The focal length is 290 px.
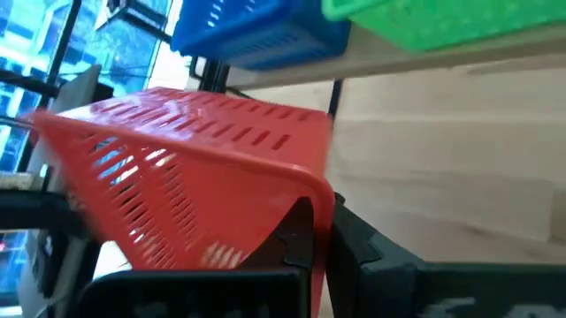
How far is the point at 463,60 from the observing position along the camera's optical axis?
13.6cm

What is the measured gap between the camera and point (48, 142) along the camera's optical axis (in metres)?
0.128

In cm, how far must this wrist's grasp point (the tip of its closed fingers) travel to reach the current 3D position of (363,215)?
21.0

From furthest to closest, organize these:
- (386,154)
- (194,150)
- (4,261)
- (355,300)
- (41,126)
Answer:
(4,261) > (386,154) > (41,126) > (194,150) > (355,300)

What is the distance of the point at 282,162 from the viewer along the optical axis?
82 millimetres

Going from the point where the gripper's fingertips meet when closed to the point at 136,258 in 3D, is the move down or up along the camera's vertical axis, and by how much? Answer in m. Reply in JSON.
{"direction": "down", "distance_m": 0.041}

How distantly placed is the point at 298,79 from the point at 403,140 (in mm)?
146

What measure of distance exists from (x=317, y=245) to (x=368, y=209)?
226mm

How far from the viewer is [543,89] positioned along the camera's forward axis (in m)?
0.226

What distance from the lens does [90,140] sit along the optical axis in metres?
0.140

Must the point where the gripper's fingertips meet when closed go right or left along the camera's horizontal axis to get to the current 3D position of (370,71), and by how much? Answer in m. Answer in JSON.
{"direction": "right", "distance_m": 0.039}

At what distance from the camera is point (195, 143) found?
0.093 m

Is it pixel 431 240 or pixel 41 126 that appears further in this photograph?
pixel 431 240

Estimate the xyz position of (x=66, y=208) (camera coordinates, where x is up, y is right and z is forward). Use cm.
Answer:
(-6.5, -29.9, 38.5)

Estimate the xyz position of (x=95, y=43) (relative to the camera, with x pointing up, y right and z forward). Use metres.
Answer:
(1.066, -1.736, 2.579)

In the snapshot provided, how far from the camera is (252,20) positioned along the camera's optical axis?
151 millimetres

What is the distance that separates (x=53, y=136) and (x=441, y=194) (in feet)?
0.919

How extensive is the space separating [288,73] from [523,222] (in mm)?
210

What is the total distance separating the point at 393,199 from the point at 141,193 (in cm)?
22.6

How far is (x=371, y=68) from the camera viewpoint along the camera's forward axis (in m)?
0.167

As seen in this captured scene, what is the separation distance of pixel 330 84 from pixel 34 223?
16.70 inches

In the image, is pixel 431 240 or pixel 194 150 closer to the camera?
pixel 194 150

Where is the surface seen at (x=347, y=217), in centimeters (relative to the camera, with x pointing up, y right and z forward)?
(-1.7, 1.8, 8.6)

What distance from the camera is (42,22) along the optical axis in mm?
2460

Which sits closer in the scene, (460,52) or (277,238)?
(277,238)

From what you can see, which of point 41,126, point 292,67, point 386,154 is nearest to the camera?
point 41,126

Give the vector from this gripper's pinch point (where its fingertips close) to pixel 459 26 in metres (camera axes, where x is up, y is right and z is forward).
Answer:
(0.077, 0.064, 0.013)
